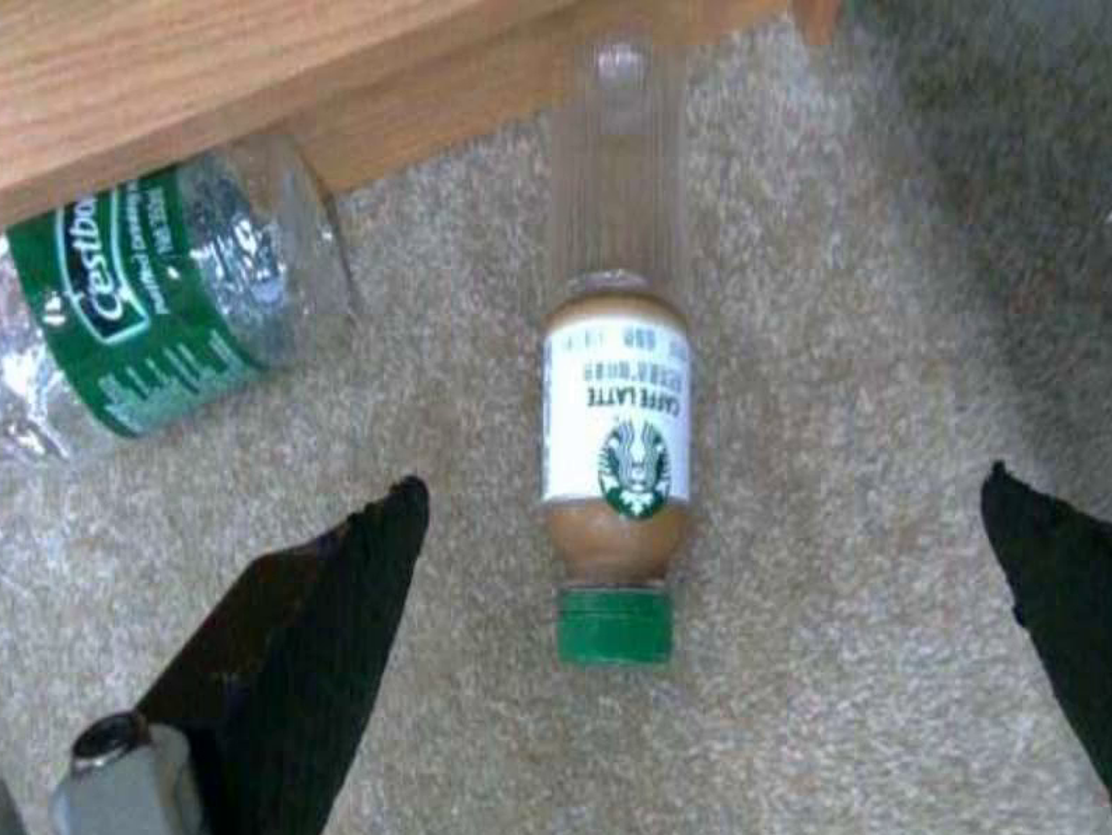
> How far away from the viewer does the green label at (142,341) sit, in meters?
0.223
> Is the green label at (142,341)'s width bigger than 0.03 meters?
yes
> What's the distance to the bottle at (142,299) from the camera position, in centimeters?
21.8
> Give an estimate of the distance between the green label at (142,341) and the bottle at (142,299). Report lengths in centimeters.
1.1
